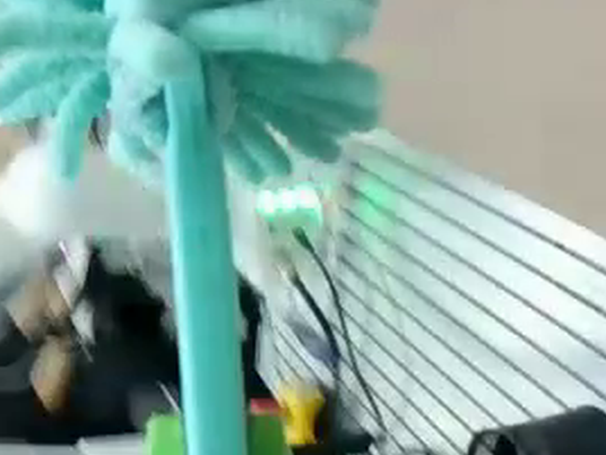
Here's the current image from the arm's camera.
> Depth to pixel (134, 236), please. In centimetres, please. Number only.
95.1
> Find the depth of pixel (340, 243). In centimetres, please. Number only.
99.7
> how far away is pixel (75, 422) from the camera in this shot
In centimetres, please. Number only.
279.9
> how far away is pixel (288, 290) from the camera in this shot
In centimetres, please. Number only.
105.9
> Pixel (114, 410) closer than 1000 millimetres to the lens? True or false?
false
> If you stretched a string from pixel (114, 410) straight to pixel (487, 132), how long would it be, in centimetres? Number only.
259.5
